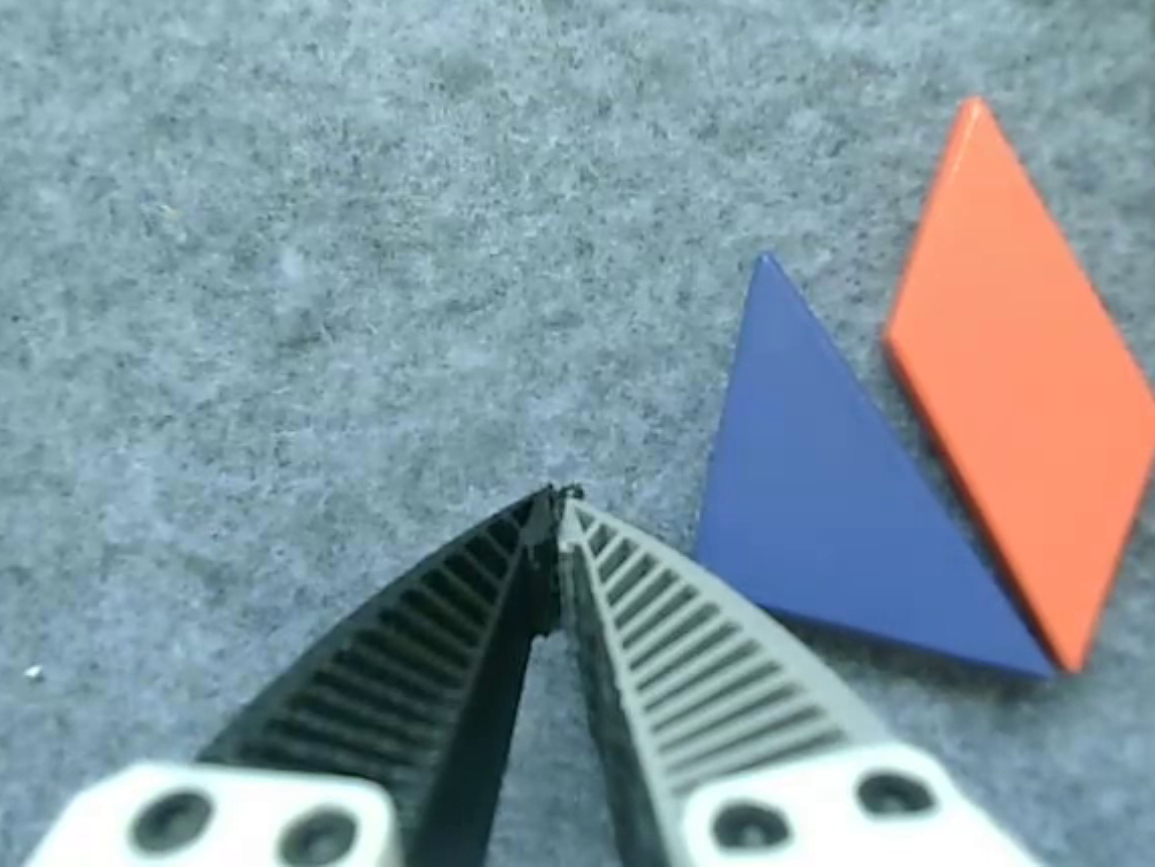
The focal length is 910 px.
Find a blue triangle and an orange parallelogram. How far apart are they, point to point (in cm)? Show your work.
Blue triangle: at (825, 525), depth: about 11.7 cm
Orange parallelogram: at (1027, 384), depth: about 11.5 cm
Difference in the image plane: about 3.1 cm
Depth difference = 11.7 - 11.5 = 0.2 cm
Straight-line distance = sqrt(difference in the image plane^2 + depth difference^2) = sqrt(3.1^2 + 0.2^2) = 3.1 cm
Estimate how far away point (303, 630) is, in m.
0.136
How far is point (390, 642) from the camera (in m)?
0.097
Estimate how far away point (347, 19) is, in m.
0.140
